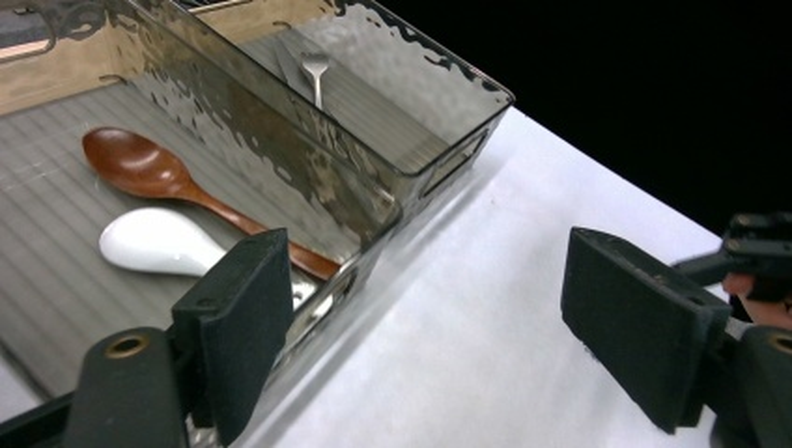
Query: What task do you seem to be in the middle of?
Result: Possibly sorting utensils into bins
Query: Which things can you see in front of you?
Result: I can see a brown wooden spoon, a white spoon, a metal fork, smoky see-through bins, a white table surface and black gripper fingers.
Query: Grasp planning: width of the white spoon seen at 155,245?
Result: 1.5 in.
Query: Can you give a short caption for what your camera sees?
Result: An open black gripper hovers over a white table beside clear bins of utensils.
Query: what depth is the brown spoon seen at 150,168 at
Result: 9.8 in.
